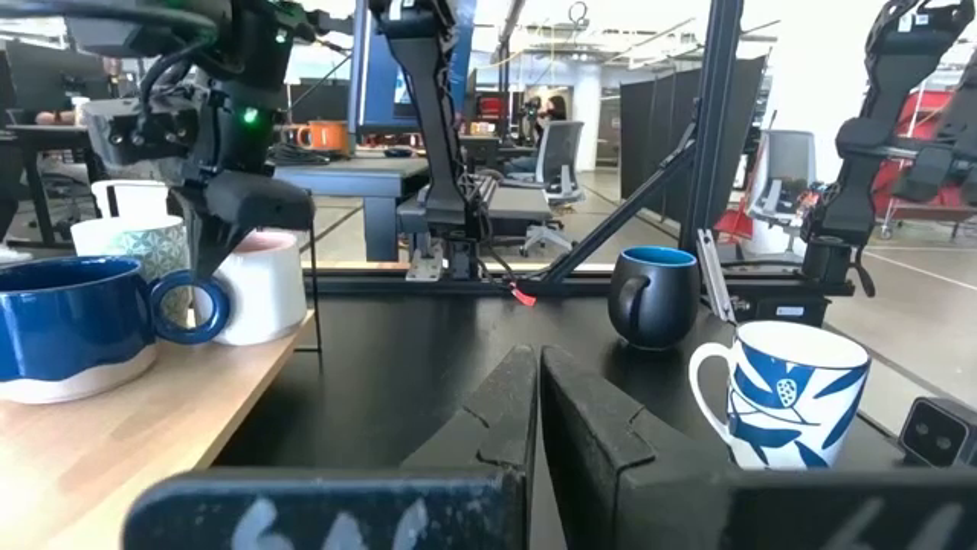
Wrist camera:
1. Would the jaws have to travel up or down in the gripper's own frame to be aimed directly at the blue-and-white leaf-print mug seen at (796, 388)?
down
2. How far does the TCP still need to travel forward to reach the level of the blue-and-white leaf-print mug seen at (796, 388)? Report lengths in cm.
17.7 cm
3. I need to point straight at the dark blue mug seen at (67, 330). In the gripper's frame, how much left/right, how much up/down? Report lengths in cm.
left by 30.9 cm, down by 9.5 cm
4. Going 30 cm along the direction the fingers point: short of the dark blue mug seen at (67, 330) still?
no
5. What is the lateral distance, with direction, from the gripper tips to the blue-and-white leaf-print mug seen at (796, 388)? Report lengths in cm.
right by 18.5 cm
